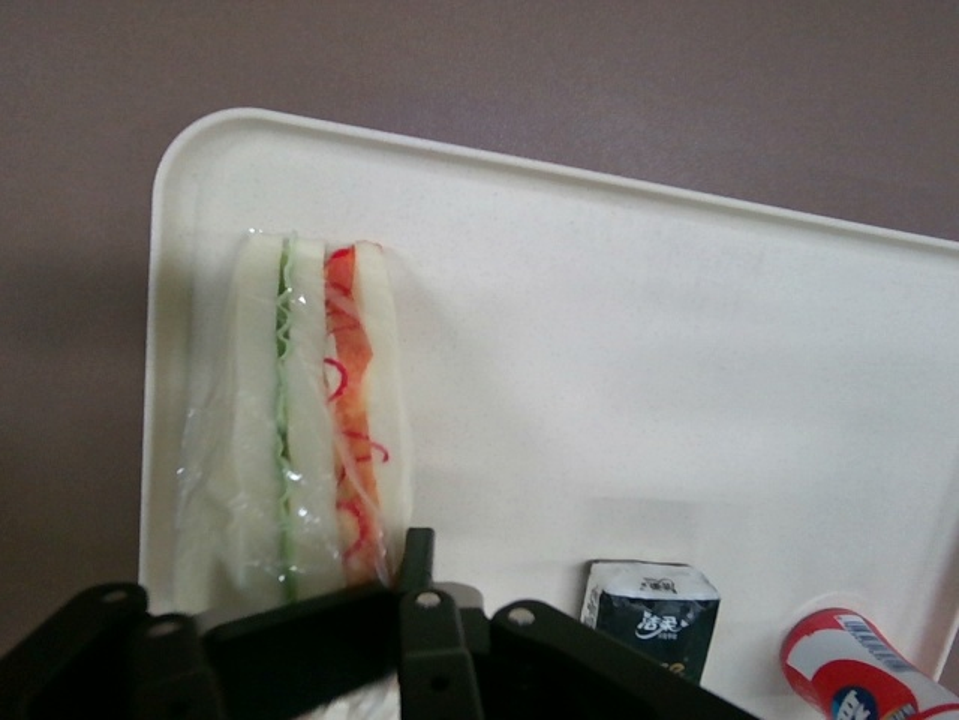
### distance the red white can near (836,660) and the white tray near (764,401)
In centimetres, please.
12.4 centimetres

